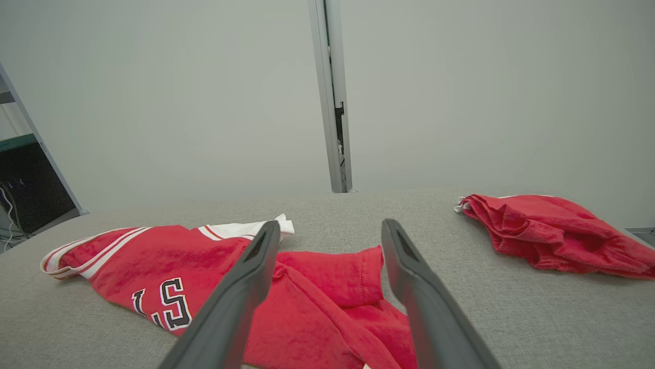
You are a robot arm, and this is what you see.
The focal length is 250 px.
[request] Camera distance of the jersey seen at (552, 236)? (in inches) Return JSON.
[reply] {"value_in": 9.1}
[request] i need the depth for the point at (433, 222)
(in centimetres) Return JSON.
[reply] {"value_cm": 34.9}
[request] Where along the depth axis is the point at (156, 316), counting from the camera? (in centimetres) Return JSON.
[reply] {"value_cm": 23.1}
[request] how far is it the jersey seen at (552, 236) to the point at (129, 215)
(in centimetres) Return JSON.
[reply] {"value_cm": 66.8}
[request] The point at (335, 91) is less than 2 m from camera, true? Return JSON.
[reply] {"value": true}
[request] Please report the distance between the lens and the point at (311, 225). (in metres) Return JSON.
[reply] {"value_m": 0.370}
